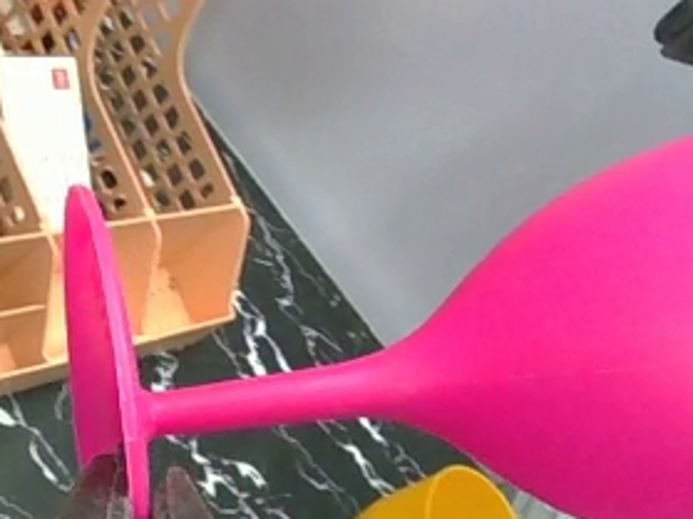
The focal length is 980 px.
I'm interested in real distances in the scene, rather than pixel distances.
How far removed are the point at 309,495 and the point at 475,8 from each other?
0.372 metres

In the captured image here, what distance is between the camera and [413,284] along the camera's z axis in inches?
33.94

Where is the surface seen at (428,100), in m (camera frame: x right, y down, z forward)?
(0.059, -0.121, 0.794)

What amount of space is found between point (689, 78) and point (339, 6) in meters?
0.254

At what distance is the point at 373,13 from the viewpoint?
78.2 centimetres

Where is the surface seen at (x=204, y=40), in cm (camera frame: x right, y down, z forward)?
(-12.2, -18.6, 84.4)

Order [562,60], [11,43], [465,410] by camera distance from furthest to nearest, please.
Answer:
[562,60]
[11,43]
[465,410]

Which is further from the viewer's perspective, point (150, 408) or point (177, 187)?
point (177, 187)

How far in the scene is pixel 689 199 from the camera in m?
0.168

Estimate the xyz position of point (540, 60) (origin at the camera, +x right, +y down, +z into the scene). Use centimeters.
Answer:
(13.4, -14.0, 75.4)

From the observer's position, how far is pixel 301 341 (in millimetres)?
775

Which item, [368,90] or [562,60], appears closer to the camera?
[562,60]

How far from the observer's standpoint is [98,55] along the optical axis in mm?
708

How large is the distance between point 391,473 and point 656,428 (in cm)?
63.8

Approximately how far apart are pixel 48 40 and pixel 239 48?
0.225m

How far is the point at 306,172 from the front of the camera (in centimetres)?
85.4

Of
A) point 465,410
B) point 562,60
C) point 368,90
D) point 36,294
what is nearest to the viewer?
point 465,410

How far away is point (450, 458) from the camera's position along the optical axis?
2.777 ft

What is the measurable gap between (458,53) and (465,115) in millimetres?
47

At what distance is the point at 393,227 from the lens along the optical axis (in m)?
0.849

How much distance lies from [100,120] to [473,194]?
12.93 inches

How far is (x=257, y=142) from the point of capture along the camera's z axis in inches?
33.59

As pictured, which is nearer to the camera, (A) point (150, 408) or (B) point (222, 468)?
(A) point (150, 408)
